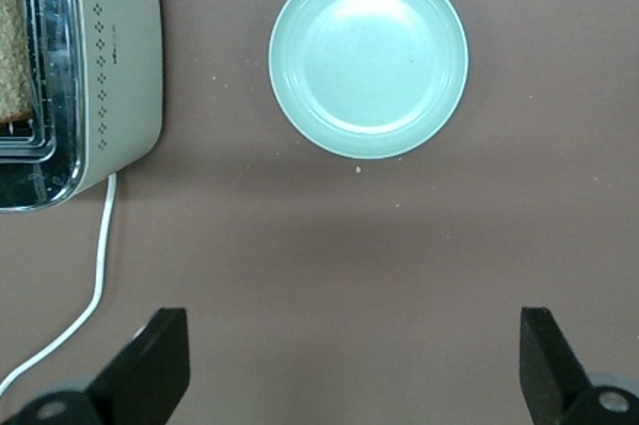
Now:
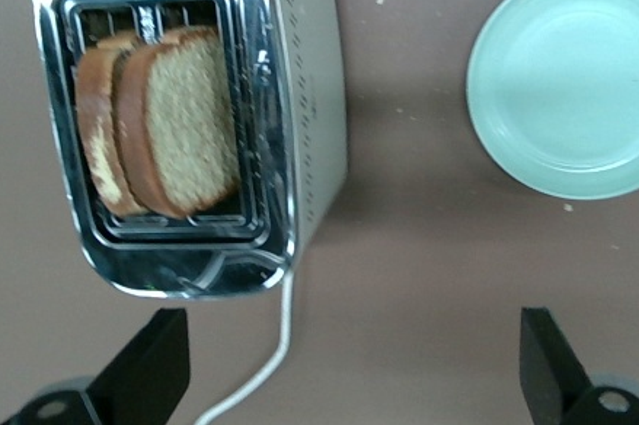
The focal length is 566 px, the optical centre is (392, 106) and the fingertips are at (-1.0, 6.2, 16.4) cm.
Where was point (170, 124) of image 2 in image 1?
out of view
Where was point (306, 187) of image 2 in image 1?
[98, 117]
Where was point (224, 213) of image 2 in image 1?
[16, 134]
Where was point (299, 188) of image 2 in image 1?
[88, 115]
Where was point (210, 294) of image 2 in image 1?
out of view
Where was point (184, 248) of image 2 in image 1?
out of view
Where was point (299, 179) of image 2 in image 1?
[88, 108]
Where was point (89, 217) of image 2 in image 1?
out of view
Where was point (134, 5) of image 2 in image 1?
out of view
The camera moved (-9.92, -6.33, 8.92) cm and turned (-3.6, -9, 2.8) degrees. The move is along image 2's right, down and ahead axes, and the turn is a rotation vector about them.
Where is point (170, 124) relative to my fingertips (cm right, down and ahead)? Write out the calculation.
Same point in image 1: out of view, so can't triangulate
Estimated depth ≈ 31.3 cm
Right of the camera = (x − centre x) × depth ÷ focal length = (170 − 392) × 31.3 ÷ 566 = -12.3 cm
Down from the camera = (y − centre y) × depth ÷ focal length = (124 − 106) × 31.3 ÷ 566 = 1.0 cm
From the fingertips = (right, down, depth) − fingertips = (-12.3, 1.0, 31.3) − (-1.0, 6.2, 16.4) = (-11.3, -5.2, 14.9) cm
Would closing now pinch that exact spot? no
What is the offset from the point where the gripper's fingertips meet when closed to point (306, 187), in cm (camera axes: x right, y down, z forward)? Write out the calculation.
Same point in image 1: (98, 117)
Lens distortion: small
Corrected for the turn = (98, 117) rotated by (3.6, 9, -2.8) degrees = (203, 93)
Disparity in x = 203 − 306 = -103 px
Pixels from centre = 203 − 392 = -189 px
Depth = (focal length × move right − pixels from centre × move ahead) ÷ disparity = (566 × (-9.92) − (-189) × 8.92) ÷ (-103) = (-5614.72 − (-1685.88)) ÷ (-103) = -3928.84 ÷ (-103) = 38.1 cm
Right of the camera = (x − centre x) × depth ÷ focal length = (306 − 392) × 38.1 ÷ 566 = -5.8 cm
Down from the camera = (y − centre y) × depth ÷ focal length = (187 − 106) × 38.1 ÷ 566 = 5.5 cm
From the fingertips = (right, down, depth) − fingertips = (-5.8, 5.5, 38.1) − (-1.0, 6.2, 16.4) = (-4.8, -0.7, 21.7) cm
Would closing now pinch that exact spot? no
